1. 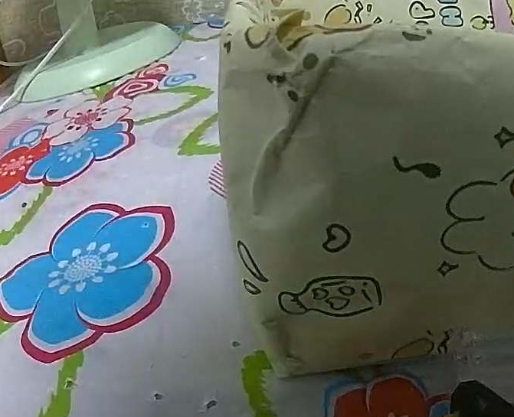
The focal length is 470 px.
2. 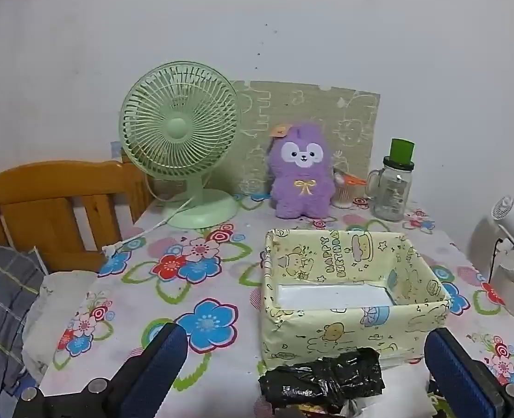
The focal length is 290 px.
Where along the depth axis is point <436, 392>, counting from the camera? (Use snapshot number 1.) I'd say 0.122 meters.
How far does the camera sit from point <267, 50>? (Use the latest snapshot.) 0.593 meters.
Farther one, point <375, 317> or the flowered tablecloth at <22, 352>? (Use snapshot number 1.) The flowered tablecloth at <22, 352> is deeper.
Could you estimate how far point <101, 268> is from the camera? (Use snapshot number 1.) The camera is 0.189 meters from point <101, 268>.
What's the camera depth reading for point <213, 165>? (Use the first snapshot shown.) Roughly 0.245 meters from the viewpoint.
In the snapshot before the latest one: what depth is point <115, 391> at Looks like 0.138 meters.
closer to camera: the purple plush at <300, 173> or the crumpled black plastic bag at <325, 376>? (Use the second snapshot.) The crumpled black plastic bag is closer.
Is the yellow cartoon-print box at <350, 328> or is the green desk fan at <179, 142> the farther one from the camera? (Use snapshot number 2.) I'd go with the green desk fan.
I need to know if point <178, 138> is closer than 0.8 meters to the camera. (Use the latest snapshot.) yes
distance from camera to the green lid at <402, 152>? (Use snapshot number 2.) Estimated at 0.550 meters.
